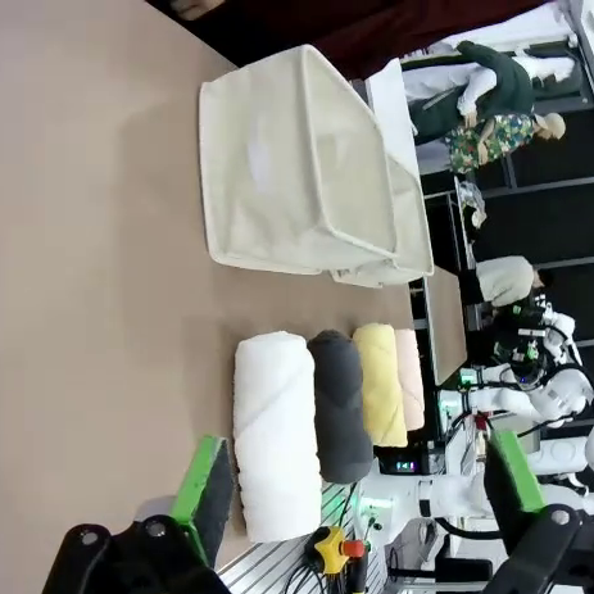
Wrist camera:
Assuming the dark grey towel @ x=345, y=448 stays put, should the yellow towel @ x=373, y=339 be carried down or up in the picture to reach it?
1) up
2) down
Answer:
2)
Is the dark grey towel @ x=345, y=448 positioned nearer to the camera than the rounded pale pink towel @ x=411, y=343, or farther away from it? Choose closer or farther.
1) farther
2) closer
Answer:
2)
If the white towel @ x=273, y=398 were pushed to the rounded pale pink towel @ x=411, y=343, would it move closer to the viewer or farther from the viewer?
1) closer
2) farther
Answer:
2)
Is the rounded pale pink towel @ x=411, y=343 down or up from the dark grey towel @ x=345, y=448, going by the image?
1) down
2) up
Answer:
2)
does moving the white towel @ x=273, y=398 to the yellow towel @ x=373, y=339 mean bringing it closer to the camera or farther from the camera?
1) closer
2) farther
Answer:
2)
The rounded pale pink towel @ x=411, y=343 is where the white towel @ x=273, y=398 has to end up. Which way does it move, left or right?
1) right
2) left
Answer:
1)
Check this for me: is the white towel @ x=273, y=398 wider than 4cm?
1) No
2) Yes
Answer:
2)
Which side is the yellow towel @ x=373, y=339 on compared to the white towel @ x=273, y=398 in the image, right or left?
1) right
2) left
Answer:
1)
